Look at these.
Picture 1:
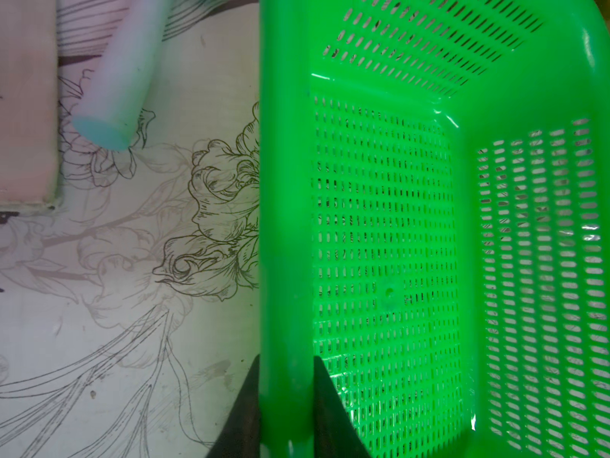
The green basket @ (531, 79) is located 244 millimeters from the end effector's fingertips.
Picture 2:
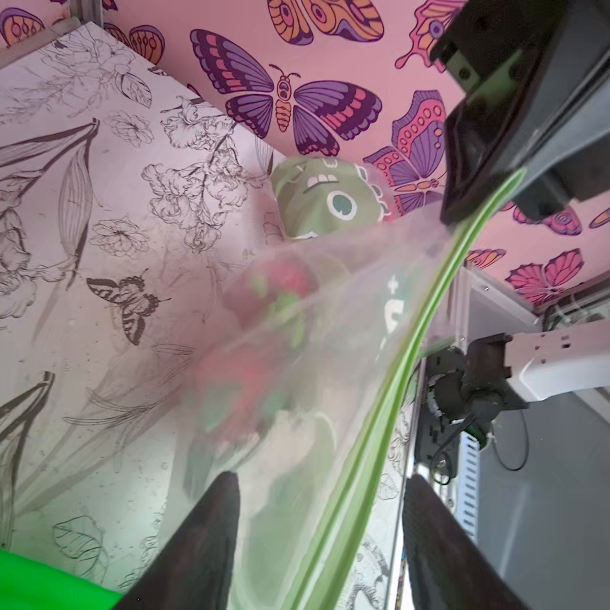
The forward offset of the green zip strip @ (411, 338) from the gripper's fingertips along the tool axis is 34 millimeters.
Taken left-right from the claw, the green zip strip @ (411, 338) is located 29 millimeters right.
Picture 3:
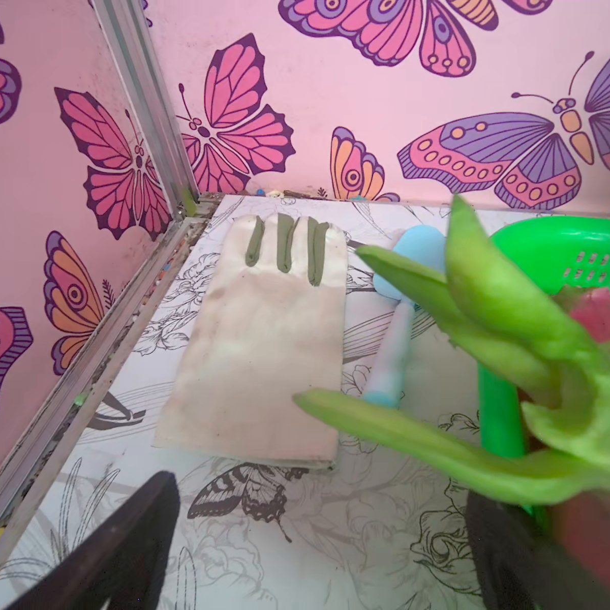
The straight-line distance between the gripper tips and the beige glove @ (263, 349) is 195 millimeters.
